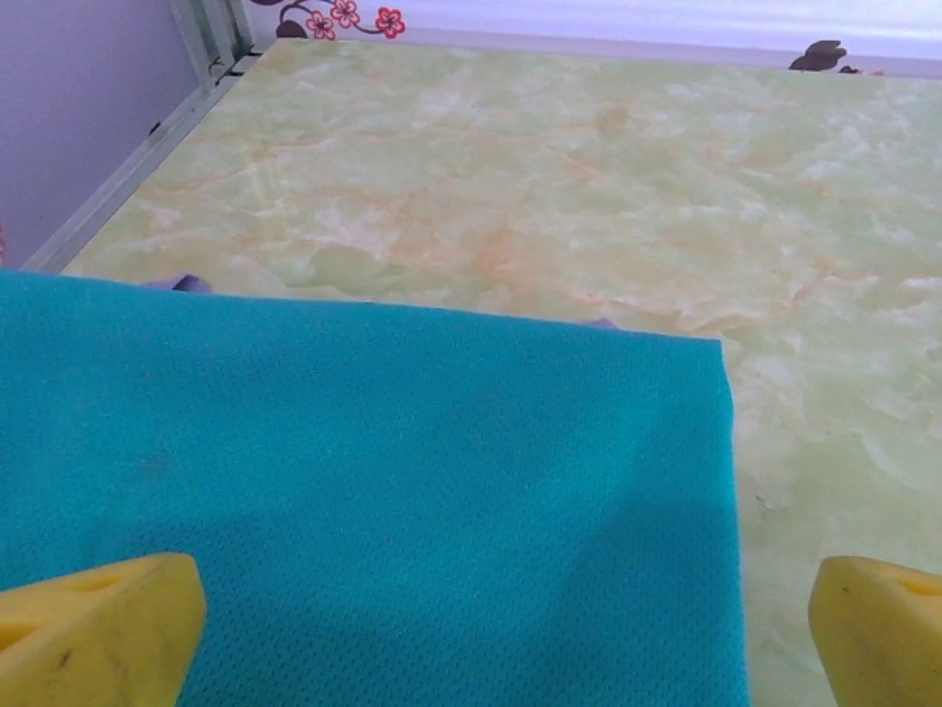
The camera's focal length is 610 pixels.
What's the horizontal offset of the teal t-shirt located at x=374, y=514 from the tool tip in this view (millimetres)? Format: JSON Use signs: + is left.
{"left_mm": 27}
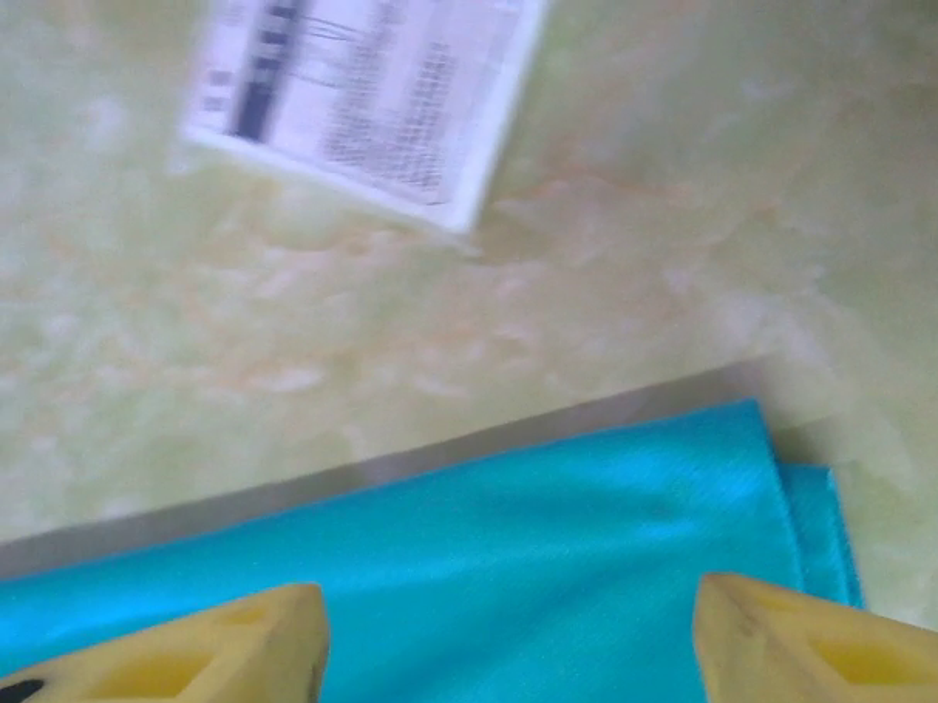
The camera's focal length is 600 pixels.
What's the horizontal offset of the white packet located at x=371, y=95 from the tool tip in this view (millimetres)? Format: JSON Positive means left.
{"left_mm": 36}
